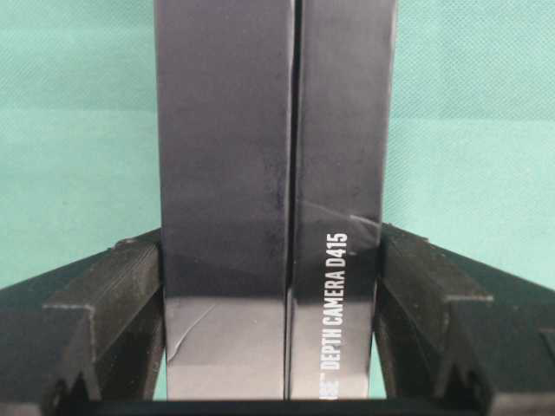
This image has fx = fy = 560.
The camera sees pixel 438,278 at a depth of 10.5 cm.
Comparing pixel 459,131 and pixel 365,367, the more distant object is pixel 459,131.
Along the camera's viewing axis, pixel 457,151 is 23.9 cm out.
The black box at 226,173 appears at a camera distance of 11.5 cm.
